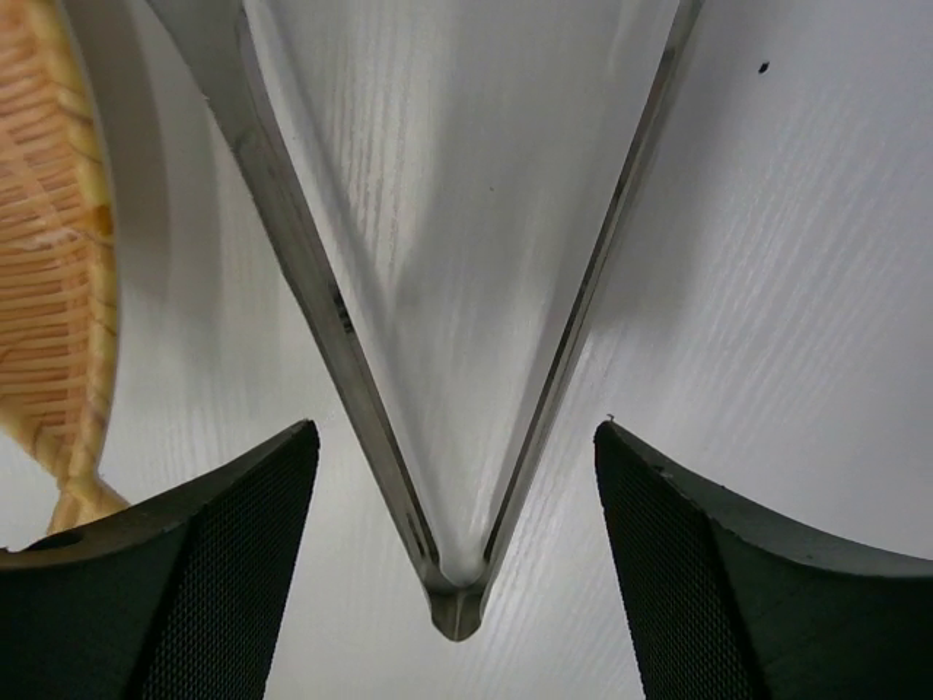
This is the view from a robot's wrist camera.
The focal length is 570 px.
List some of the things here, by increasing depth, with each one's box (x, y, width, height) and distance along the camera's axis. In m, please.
metal tongs: [147, 0, 556, 640]; 0.144 m
yellow wicker basket: [0, 0, 125, 532]; 0.169 m

